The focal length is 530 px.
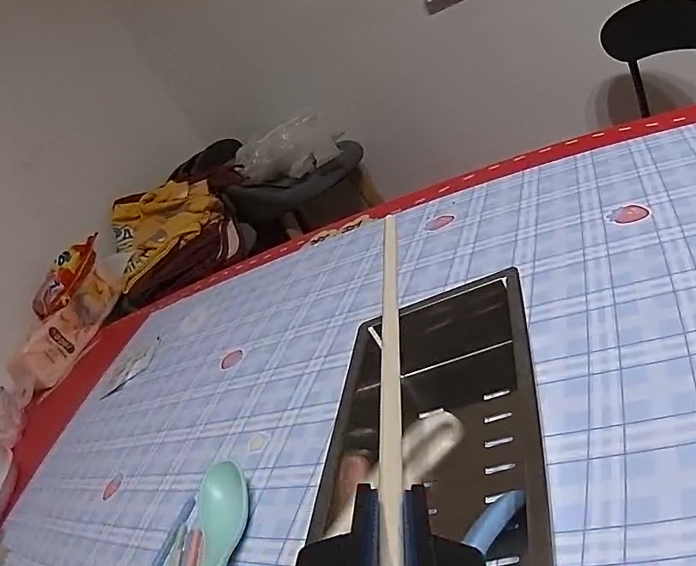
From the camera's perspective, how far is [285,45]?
1.243 m

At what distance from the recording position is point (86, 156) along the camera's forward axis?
1137 mm

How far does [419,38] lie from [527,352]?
1.107 m

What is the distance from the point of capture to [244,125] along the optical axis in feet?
4.598

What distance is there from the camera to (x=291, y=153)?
113.7cm

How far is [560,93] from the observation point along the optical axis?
109.4cm

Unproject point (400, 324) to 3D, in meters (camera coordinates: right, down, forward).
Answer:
(0.029, 0.023, 0.293)

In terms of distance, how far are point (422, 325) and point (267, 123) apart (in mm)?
1210

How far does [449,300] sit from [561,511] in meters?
0.130

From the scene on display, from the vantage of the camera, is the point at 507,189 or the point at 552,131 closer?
the point at 507,189

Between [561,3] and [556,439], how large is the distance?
109.2 cm

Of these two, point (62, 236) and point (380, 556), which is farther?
point (62, 236)

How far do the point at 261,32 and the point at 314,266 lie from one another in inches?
37.64

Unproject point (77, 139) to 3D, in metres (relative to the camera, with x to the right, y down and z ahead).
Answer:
(-0.650, -0.365, 1.126)

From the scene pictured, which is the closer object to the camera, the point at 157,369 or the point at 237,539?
the point at 237,539

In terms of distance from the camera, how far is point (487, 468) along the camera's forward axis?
0.725 ft

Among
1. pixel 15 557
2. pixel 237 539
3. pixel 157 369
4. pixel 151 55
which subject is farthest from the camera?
pixel 151 55

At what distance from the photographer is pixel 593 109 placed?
108.5 cm

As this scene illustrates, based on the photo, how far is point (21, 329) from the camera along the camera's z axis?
2.955 ft

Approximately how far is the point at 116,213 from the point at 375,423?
1.076 meters

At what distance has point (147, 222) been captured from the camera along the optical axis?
1.128 m

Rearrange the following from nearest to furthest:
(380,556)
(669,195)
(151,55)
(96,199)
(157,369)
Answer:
1. (380,556)
2. (669,195)
3. (157,369)
4. (96,199)
5. (151,55)

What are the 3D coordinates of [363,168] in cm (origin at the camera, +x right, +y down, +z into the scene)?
(3.8, -29.5, 133.9)
